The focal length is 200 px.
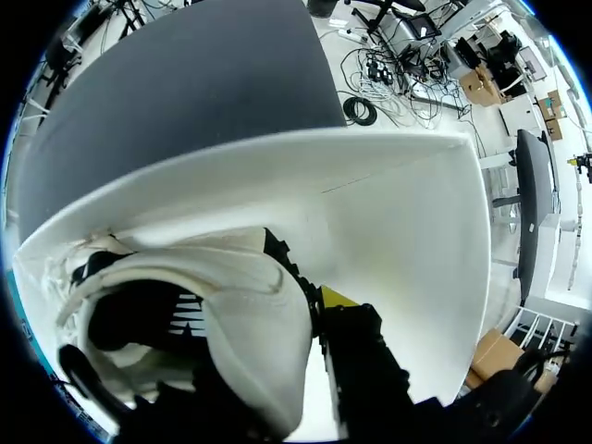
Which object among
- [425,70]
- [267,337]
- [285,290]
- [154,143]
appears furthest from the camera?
[425,70]

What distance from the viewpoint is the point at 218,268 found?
77mm

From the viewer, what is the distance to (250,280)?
7.9cm

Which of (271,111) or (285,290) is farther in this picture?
(271,111)

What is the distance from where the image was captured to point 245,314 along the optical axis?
0.066 meters

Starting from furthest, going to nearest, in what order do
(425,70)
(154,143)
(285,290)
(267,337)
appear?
(425,70) > (154,143) > (285,290) > (267,337)

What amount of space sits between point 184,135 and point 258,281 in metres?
0.160

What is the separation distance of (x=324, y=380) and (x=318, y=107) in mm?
304

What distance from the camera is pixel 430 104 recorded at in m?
1.043

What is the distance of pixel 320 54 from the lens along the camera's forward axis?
0.171m

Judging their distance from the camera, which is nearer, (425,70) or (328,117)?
(328,117)

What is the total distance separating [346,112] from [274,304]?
111.4 cm

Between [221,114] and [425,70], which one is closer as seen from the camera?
[221,114]

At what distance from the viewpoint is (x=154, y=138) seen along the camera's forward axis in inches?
5.76

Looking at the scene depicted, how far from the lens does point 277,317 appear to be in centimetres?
7.2

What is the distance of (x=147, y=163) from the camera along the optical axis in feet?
0.478

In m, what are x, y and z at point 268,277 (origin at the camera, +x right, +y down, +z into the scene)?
(-0.016, 0.028, 0.085)

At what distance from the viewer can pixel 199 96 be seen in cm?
15.3

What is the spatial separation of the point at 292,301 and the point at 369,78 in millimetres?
1364

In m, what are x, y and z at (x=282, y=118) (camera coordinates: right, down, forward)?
(-0.019, -0.091, 0.166)

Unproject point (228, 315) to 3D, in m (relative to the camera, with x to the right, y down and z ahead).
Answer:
(-0.028, 0.038, 0.063)

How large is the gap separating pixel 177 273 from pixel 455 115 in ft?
6.306
